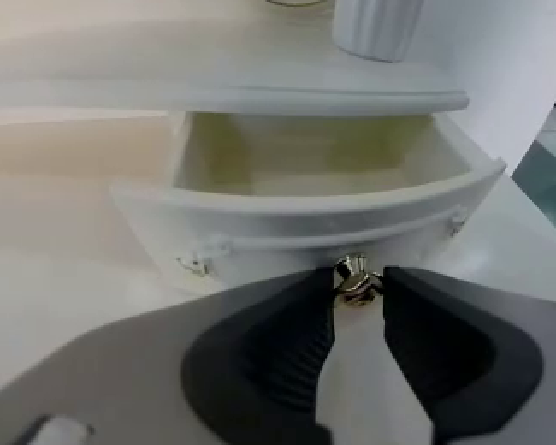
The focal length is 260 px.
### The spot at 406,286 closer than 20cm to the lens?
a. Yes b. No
a.

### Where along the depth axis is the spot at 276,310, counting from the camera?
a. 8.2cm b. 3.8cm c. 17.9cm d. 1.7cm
a.

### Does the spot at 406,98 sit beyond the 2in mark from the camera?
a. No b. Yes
b.

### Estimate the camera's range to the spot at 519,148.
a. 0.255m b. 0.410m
b.

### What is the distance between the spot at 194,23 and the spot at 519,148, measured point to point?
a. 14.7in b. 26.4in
b.

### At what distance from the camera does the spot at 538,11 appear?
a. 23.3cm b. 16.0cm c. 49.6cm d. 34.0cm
b.

